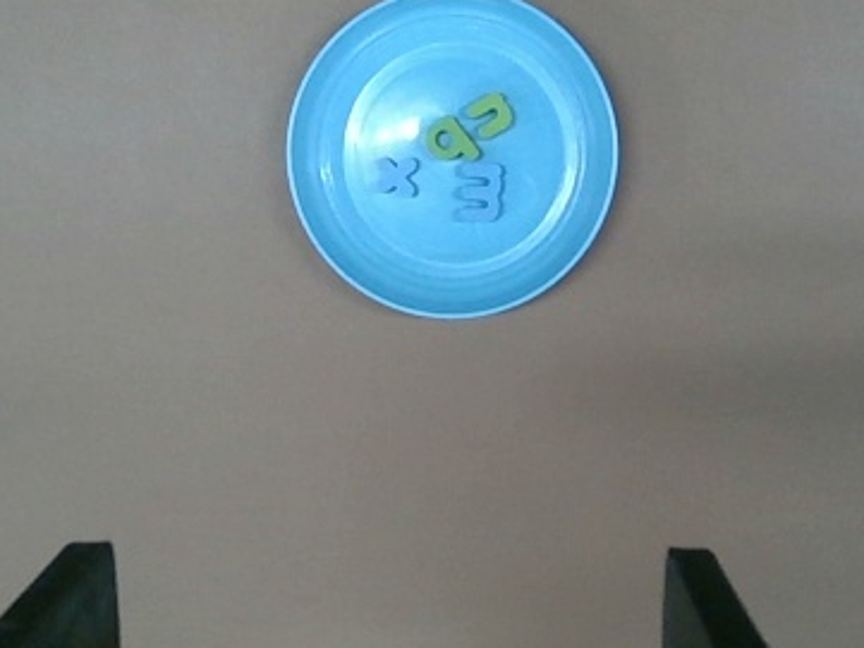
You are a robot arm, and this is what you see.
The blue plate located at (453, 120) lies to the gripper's right.
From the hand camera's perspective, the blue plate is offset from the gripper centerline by 10.5 cm up.
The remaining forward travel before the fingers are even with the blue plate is 41.7 cm.
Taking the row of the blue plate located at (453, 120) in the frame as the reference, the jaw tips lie below it.
